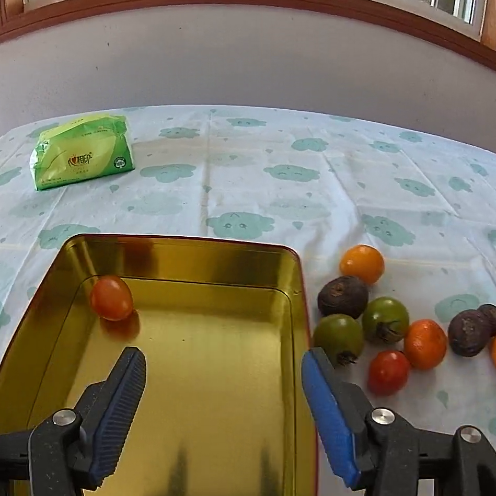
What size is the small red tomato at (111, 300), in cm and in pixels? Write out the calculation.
Real span ≈ 3.3 cm
Edge pixels: (111, 275), (111, 321)
Apparent span = 321 − 275 = 46 px
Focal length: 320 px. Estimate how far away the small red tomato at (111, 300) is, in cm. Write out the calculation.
Depth = focal length × real span / apparent span = 320 × 3.3 / 46 = 23.0 cm
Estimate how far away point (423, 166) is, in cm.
44.8
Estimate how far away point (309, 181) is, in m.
0.381
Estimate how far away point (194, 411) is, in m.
0.190
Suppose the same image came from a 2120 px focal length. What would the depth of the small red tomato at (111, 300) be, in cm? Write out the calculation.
Depth = focal length × real span / apparent span = 2120 × 3.3 / 46 = 152.1 cm
